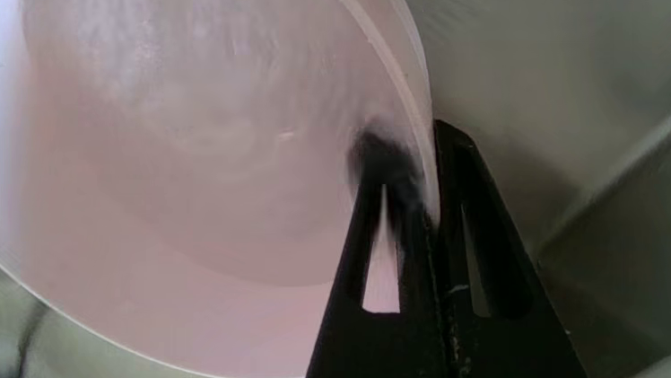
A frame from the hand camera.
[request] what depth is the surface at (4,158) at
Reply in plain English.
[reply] About 19.0 centimeters.
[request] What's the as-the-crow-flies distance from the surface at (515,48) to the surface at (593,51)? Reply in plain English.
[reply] 5.8 centimeters
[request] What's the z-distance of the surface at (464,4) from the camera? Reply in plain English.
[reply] Estimated at 44.5 centimeters.
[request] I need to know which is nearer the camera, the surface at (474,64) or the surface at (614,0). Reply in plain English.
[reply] The surface at (614,0) is closer.
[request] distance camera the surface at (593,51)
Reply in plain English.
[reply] It's 41.7 centimeters away.
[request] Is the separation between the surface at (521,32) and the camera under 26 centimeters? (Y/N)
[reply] N
